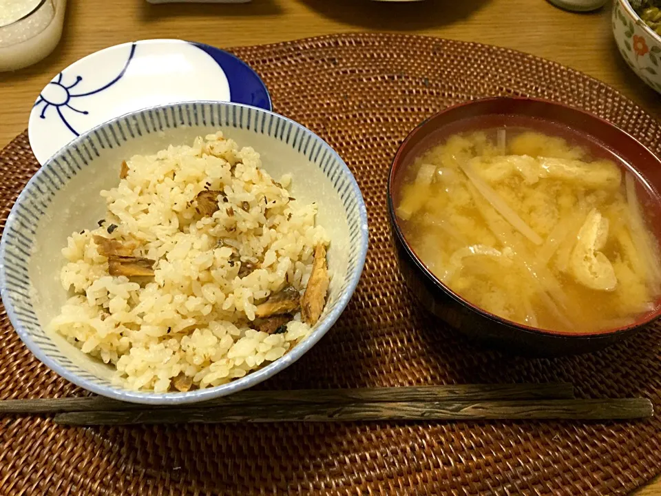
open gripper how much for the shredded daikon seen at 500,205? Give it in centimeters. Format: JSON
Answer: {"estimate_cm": 0.4}
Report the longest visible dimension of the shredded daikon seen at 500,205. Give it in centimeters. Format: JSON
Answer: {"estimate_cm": 3.8}
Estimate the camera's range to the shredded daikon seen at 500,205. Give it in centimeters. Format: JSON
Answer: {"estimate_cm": 23.7}
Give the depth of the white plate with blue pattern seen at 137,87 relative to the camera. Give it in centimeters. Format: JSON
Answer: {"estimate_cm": 32.1}
